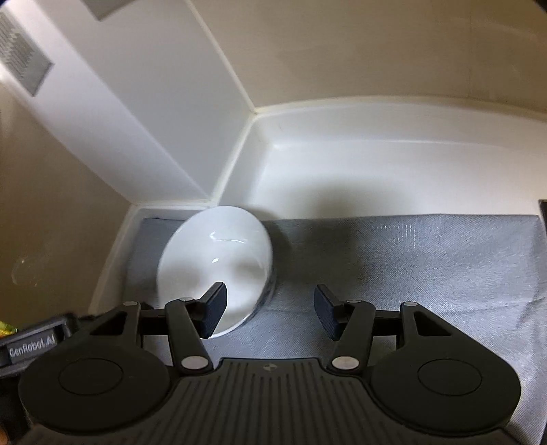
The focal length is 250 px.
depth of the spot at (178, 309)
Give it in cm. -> approximately 8.8 centimetres
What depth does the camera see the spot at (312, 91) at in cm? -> approximately 26.8 centimetres
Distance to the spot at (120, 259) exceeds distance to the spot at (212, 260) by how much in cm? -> approximately 4.9 centimetres
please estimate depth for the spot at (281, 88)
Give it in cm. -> approximately 27.5 centimetres
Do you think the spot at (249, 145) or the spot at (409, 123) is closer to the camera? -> the spot at (409, 123)
